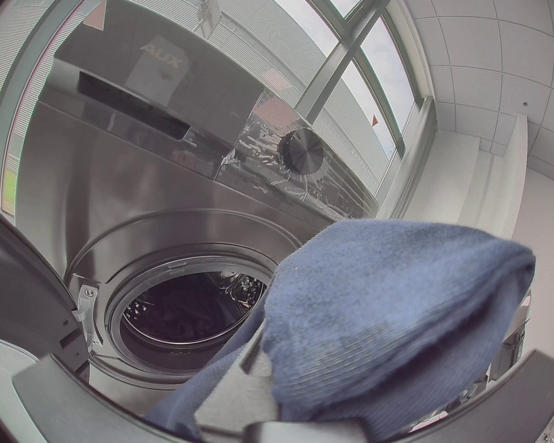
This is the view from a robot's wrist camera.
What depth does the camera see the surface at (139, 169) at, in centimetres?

13 cm.

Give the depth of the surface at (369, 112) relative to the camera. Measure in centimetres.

132 cm.

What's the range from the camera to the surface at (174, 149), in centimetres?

14 cm.

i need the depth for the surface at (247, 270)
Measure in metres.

0.26 m.

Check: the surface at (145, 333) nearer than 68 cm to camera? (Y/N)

Y.

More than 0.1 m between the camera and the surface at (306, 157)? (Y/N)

Y.

